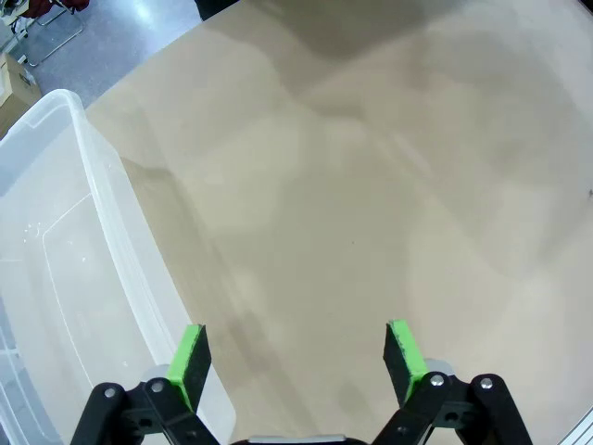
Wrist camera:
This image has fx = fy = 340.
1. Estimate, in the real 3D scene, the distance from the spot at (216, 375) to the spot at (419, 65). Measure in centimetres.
Best guess: 32.9cm.
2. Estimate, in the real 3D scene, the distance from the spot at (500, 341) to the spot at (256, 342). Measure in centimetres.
Best guess: 20.2cm.
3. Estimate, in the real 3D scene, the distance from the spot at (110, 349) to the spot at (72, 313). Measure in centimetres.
Best guess: 5.7cm.
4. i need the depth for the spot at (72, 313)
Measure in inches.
About 10.8in from the camera.
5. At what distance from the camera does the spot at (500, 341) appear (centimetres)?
Maybe 23.1cm.
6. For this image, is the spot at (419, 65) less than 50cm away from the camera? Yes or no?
Yes.
